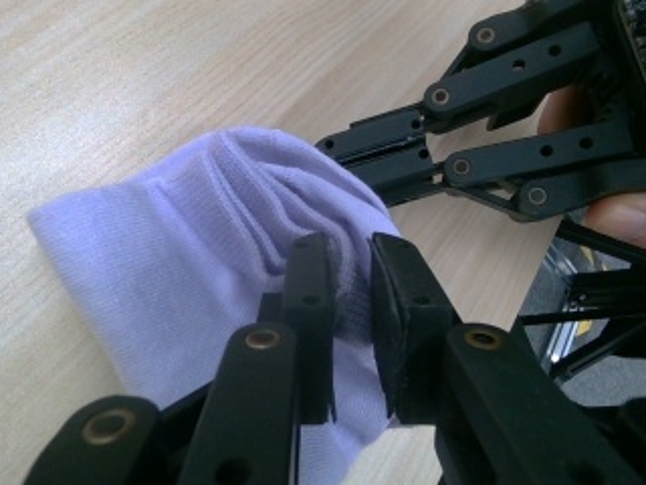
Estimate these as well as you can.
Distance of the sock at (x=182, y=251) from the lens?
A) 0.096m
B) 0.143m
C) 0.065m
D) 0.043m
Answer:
A
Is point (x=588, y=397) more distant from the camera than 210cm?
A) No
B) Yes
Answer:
A
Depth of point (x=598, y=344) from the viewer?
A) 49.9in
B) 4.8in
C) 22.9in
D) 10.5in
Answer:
A
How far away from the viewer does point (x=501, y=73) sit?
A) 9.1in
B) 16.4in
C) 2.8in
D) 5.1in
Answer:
D
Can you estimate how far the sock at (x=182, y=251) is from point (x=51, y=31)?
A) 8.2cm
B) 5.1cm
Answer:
A
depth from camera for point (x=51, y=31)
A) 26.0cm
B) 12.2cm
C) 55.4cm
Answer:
B
